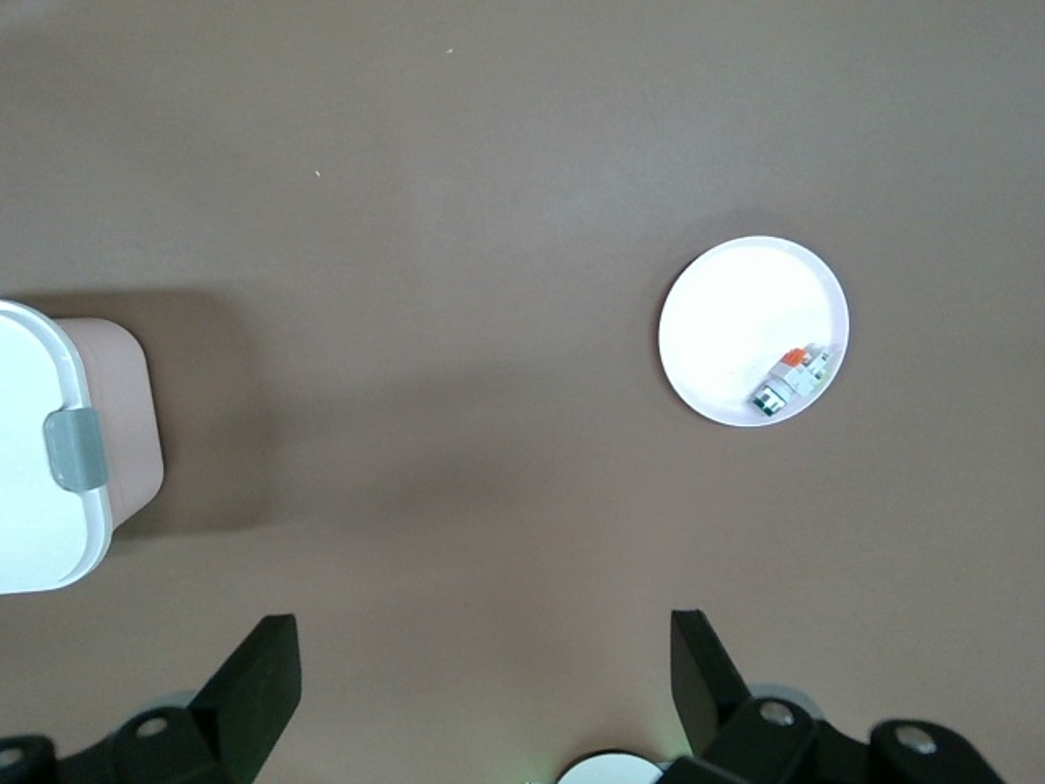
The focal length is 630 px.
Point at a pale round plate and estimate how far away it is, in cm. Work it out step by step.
Location: (727, 317)
Edge pixels: (683, 401), (823, 261)
Size in the image = √((823 - 683)² + (401 - 261)²) = 198 px
Physical size ≈ 18.8 cm
Depth = focal length × physical size / size in the image = 630 × 18.8 / 198 = 59.8 cm
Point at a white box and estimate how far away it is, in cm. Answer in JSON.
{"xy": [31, 476], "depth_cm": 49.2}
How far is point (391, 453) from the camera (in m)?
0.651
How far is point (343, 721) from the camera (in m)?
0.712
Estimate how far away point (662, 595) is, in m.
0.682
